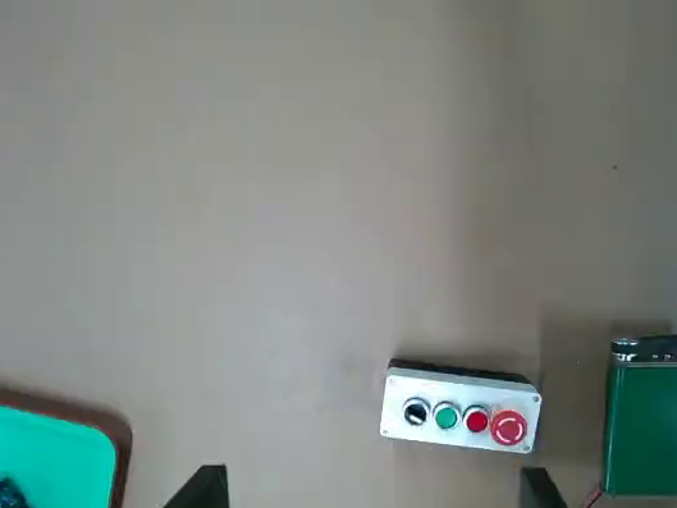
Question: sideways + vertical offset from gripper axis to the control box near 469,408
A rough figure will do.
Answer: Right by 7 centimetres; down by 10 centimetres.

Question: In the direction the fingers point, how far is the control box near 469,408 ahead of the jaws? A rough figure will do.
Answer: 37 centimetres.

